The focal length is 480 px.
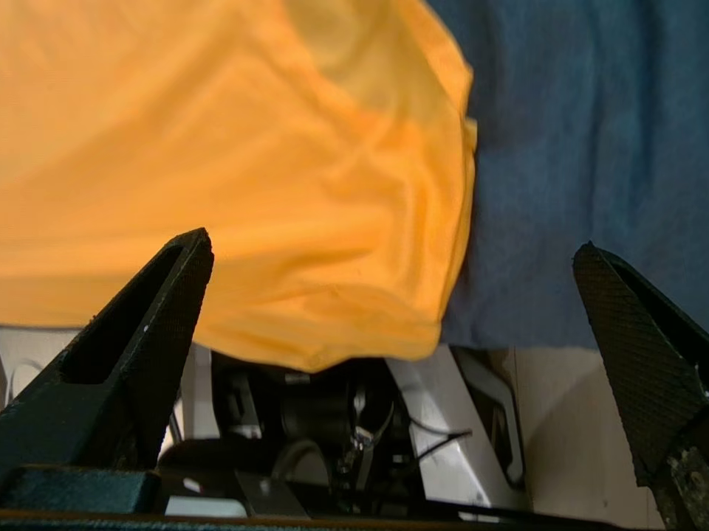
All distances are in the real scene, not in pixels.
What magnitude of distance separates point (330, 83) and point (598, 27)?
11.4 centimetres

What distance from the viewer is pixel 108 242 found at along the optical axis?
0.989ft

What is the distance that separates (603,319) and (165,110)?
24.1 cm

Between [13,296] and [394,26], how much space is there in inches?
13.27

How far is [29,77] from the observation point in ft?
0.933

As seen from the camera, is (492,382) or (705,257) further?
(492,382)

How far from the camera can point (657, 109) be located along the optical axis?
0.190 meters

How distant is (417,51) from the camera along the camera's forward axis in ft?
0.694

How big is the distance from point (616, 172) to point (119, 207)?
0.272m

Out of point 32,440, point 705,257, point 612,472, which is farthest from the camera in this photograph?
point 612,472

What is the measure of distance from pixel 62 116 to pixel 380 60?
200 millimetres

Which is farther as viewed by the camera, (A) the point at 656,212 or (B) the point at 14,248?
(B) the point at 14,248

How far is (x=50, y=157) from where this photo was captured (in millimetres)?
296

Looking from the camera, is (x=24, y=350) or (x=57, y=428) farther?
(x=24, y=350)

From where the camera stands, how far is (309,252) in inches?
9.94

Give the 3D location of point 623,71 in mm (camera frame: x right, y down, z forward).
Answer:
(109, -78, 191)

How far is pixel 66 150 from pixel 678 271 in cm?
33.8

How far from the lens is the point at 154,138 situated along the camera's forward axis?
26.7 centimetres

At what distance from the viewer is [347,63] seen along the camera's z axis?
21.7cm

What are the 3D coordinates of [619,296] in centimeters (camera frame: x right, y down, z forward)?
(5.6, 0.6, 10.0)

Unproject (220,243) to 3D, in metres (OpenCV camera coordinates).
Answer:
(-0.077, -0.013, 0.273)

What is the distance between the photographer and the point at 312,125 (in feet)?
0.762

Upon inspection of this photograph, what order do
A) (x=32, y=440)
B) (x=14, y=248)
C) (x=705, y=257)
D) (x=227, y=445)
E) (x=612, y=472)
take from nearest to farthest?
(x=32, y=440)
(x=705, y=257)
(x=14, y=248)
(x=227, y=445)
(x=612, y=472)
